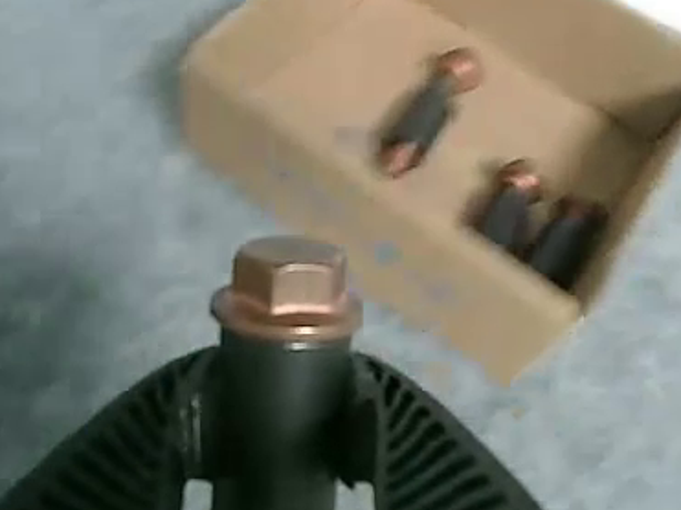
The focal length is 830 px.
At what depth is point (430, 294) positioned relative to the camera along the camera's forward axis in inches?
10.87

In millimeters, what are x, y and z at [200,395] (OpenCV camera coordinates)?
(-19, 19, 113)

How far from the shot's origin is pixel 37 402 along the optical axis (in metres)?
0.249

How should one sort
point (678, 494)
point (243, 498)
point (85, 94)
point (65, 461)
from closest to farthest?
point (65, 461)
point (243, 498)
point (678, 494)
point (85, 94)

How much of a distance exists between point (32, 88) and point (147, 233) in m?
0.078

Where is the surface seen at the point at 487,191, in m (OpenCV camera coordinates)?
(0.059, -0.025, 0.330)

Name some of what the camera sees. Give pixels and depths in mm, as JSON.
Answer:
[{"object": "bolt", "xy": [289, 290], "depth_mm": 111}]

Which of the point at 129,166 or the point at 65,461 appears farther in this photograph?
the point at 129,166

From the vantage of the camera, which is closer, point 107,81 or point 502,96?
point 107,81

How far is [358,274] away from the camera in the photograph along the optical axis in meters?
0.292

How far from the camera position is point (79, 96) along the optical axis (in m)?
0.313

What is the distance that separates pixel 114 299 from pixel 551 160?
7.40 inches

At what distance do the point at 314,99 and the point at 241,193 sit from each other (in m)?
0.060

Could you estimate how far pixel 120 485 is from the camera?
9.2cm

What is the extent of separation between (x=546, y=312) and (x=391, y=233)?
54 mm

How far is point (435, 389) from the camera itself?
0.281 meters

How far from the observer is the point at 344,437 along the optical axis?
11.8cm

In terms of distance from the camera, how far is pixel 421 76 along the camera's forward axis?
0.358 meters
